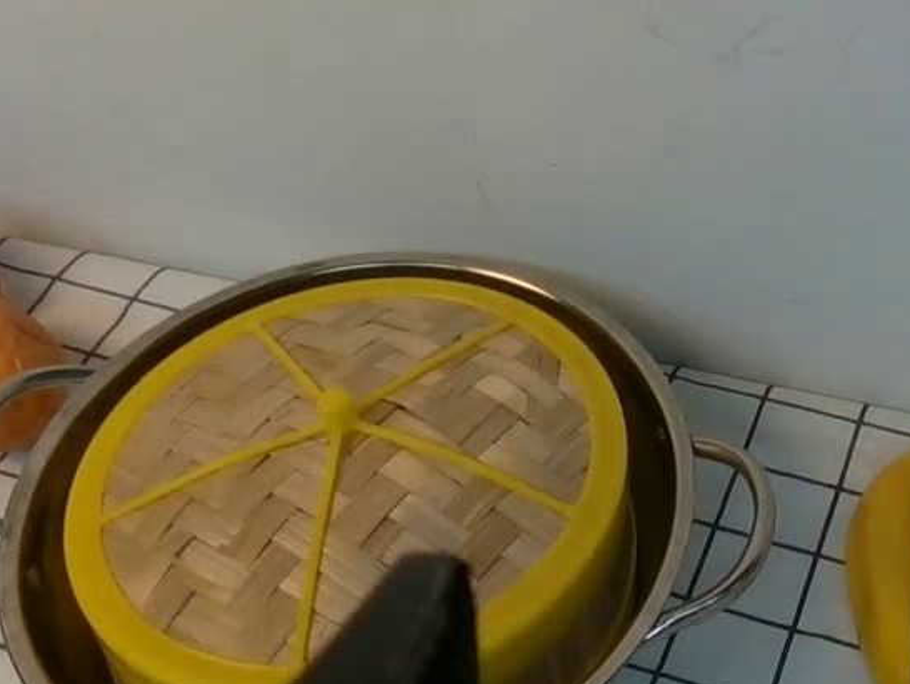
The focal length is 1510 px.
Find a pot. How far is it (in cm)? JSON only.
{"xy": [57, 658], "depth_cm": 58.8}
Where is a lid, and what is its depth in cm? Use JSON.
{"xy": [384, 419], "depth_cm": 60.0}
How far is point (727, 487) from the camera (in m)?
0.708
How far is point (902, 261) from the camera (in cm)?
67.4
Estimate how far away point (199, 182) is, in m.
0.782
